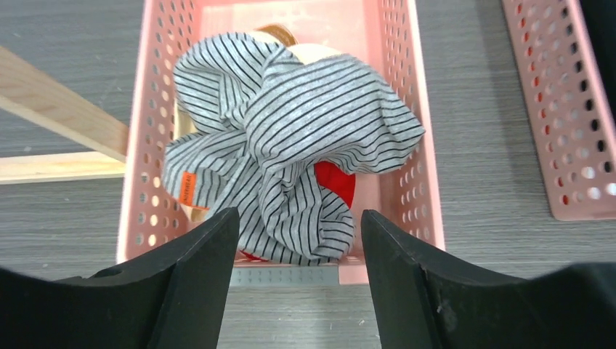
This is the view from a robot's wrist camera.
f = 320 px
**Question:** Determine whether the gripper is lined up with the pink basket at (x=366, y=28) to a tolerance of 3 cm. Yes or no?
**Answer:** no

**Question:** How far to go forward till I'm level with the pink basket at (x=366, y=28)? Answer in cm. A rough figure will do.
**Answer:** around 24 cm

